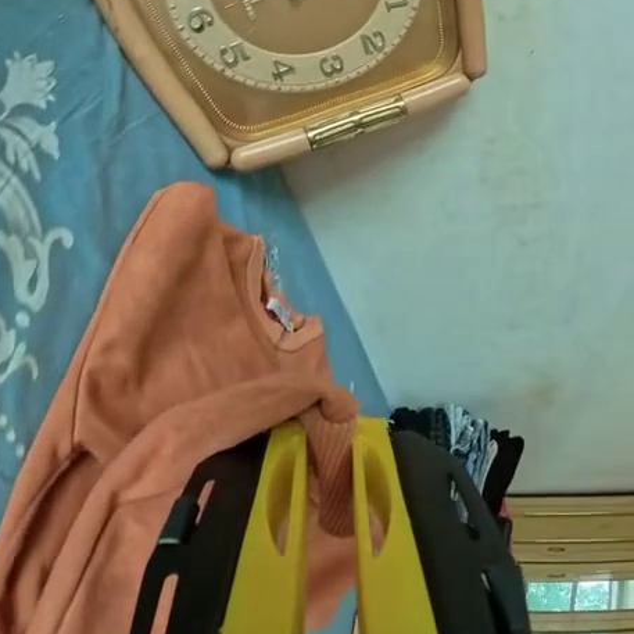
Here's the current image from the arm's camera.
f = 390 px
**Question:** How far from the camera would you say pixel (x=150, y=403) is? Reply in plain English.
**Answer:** It's roughly 17.8 inches from the lens.

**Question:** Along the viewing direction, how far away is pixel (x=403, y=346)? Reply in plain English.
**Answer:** The camera is 54.3 inches from pixel (x=403, y=346).

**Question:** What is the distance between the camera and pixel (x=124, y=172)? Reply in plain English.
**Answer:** It's 19.6 inches away.

